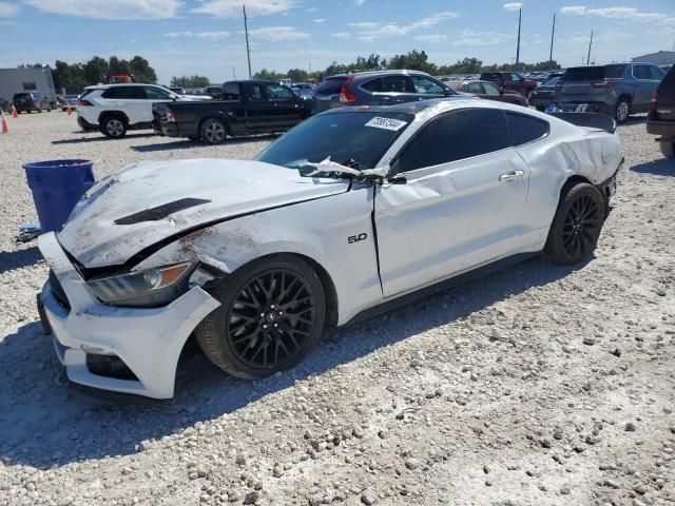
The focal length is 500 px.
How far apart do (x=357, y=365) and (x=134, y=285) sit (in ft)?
4.60

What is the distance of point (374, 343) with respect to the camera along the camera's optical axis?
3.37 m

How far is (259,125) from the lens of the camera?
45.8 feet

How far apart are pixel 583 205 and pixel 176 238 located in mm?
3473

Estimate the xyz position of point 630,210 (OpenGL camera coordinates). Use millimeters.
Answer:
(3553, 519, -6113)

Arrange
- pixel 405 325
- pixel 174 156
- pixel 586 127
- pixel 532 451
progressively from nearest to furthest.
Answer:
pixel 532 451
pixel 405 325
pixel 586 127
pixel 174 156

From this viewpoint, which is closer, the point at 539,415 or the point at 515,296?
the point at 539,415

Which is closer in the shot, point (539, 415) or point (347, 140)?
point (539, 415)

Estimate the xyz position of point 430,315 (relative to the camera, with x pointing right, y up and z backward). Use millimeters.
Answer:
(690, -464, -3723)

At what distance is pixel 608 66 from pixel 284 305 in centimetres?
1438

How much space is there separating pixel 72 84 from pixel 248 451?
88.3 metres

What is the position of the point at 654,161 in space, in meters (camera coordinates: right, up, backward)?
(5.66, 1.63, -9.00)

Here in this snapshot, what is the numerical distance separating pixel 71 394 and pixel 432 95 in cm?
1052

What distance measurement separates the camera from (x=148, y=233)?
8.39 feet

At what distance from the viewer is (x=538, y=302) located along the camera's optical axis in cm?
388

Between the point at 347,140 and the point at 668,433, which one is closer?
the point at 668,433

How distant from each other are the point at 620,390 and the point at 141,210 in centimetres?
285

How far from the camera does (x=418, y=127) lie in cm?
343

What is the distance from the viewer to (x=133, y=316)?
2.42 metres

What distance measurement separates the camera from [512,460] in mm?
2316

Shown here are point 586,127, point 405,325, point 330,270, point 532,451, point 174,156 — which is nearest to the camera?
point 532,451

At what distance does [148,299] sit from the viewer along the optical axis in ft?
8.13

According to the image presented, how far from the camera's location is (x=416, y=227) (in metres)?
3.26
